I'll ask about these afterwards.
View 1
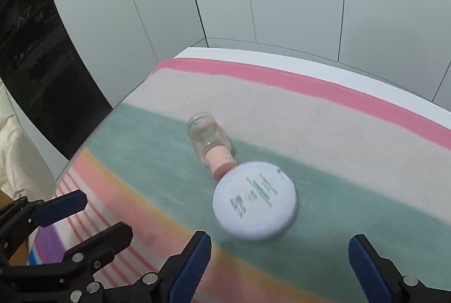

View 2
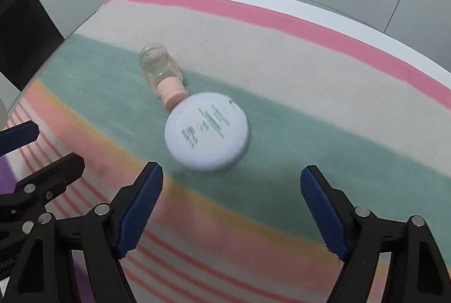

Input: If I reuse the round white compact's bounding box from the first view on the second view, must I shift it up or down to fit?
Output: up
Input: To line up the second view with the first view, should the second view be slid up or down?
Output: down
